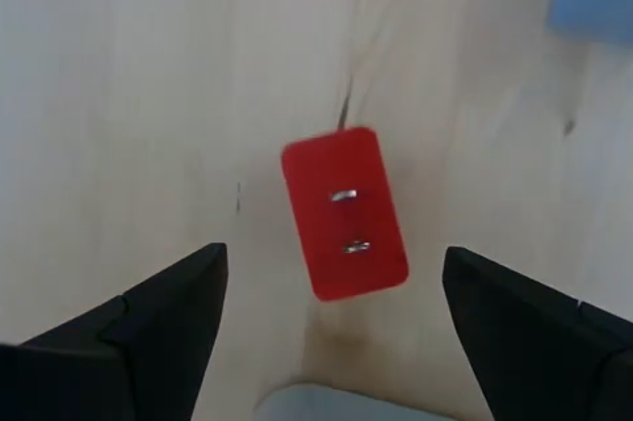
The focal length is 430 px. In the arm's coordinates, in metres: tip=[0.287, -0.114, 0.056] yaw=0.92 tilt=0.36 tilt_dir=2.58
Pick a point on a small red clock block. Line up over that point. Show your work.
Small red clock block: at (361, 210)
Spot straight below the gripper: (330, 253)
Offset right in the image ≈ 0.010 m
Offset up in the image ≈ 0.012 m
Image right, in the arm's axes = (cos(yaw), sin(yaw)) = (cos(0.92), sin(0.92)) = (0.606, 0.796)
Image up, in the arm's axes = (-sin(yaw), cos(yaw)) = (-0.796, 0.606)
Move = offset right × image right + offset up × image up = 0.010 × (0.606, 0.796) + 0.012 × (-0.796, 0.606) = (-0.003, 0.015) m
Target = tip + move = (0.287, -0.114) + (-0.003, 0.015) = (0.284, -0.099) m
Length of the move = √((-0.003)² + 0.015²) = 0.015 m
Lined up before moving (within 0.02 m)? 0.015 < 0.02, so yes
